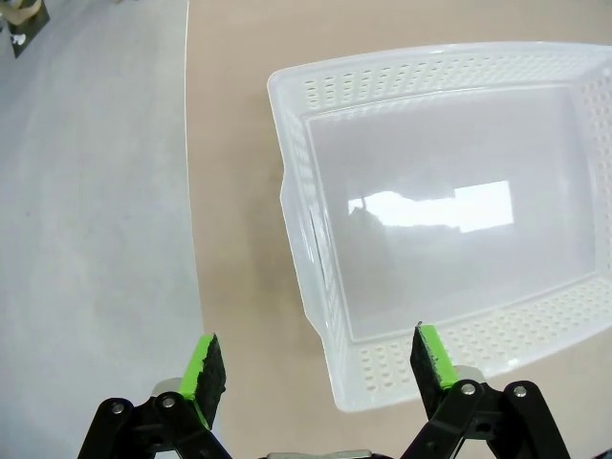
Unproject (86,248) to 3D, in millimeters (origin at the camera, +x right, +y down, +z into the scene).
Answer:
(-826, 52, 1126)

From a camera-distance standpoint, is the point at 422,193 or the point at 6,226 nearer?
the point at 422,193

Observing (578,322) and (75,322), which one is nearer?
(578,322)

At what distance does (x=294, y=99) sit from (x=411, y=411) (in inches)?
10.94

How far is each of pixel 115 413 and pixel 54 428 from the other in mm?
2063

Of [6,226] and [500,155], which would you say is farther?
[6,226]

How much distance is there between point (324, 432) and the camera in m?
0.288

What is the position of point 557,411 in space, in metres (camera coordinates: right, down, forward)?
(0.273, 0.193, 0.268)

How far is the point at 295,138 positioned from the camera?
21.1cm

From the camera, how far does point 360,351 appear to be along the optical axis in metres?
0.265

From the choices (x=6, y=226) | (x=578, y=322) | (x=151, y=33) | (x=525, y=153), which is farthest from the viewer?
(x=6, y=226)

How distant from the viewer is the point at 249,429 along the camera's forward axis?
0.965 feet

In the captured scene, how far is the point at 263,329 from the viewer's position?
0.913 ft

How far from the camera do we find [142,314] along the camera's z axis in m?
1.136

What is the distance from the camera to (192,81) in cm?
25.6

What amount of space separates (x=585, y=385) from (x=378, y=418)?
9.54 inches

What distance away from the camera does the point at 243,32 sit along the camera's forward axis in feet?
0.811

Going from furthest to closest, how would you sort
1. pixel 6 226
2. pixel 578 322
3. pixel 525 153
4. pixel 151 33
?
pixel 6 226 > pixel 151 33 > pixel 525 153 > pixel 578 322

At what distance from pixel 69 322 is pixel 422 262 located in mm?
1460

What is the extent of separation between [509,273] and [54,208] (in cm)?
145.5

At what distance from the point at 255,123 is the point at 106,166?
107.2 cm

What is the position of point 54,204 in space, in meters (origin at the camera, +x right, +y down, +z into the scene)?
(-0.992, -0.120, 1.115)

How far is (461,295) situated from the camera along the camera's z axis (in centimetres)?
26.2
